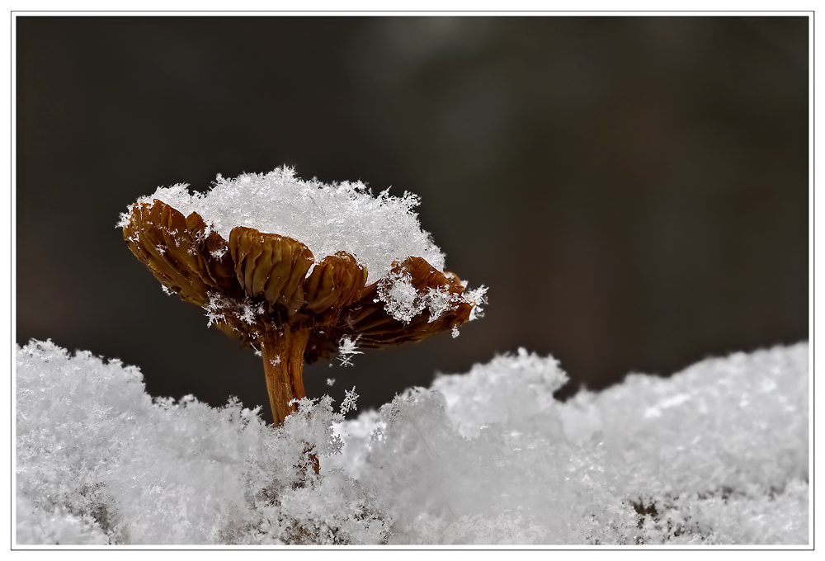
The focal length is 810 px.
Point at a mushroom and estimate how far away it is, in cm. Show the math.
Position in the image: (291, 292)
Endpoints: (128, 245), (454, 332)
Span in pixels = sqrt((454 - 128)^2 + (332 - 245)^2) = 337 px
Real span: about 2.7 cm
Depth = focal length * real span / span in pixels = 810 * 2.7 / 337 = 6.5 cm
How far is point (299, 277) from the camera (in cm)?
6.1
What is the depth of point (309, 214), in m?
0.06
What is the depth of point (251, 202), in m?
0.06
